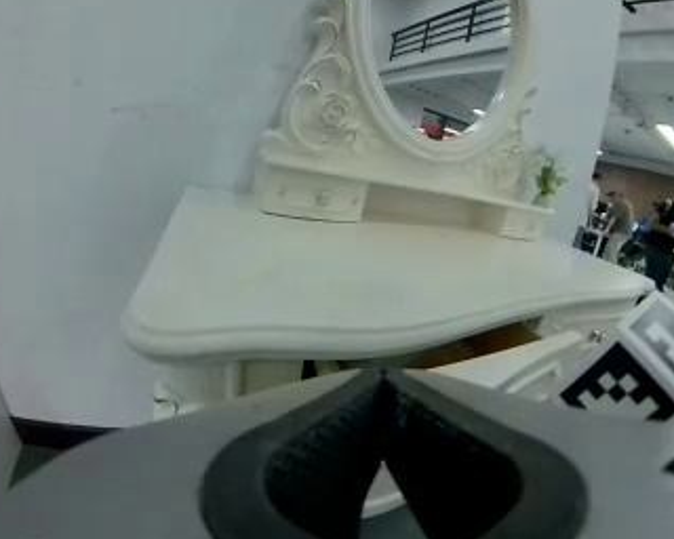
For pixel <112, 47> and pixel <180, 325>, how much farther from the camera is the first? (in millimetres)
204

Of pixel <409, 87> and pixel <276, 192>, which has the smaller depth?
pixel <276, 192>

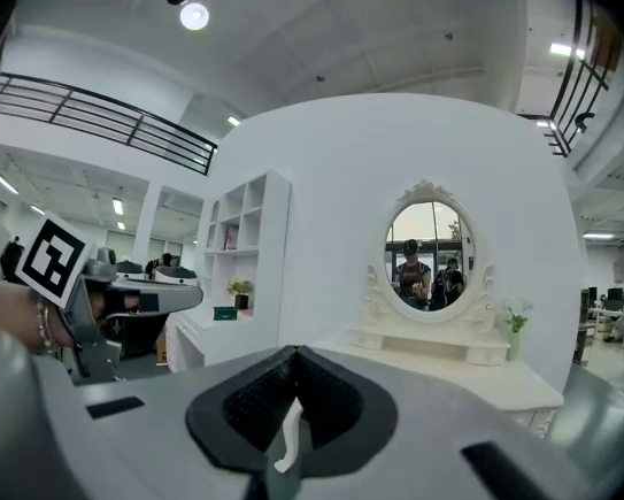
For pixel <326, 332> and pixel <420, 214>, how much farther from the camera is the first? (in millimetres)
157

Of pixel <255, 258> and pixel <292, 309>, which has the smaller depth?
pixel <292, 309>

